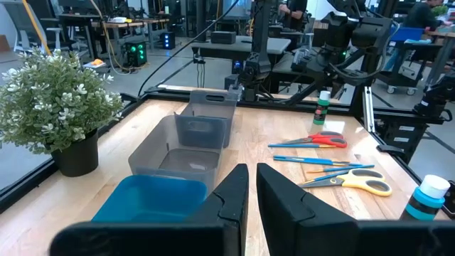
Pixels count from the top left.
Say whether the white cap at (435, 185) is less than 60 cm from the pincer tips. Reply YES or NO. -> YES
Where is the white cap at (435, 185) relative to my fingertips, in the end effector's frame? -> right by 27.0 cm, down by 12.2 cm, forward by 17.0 cm
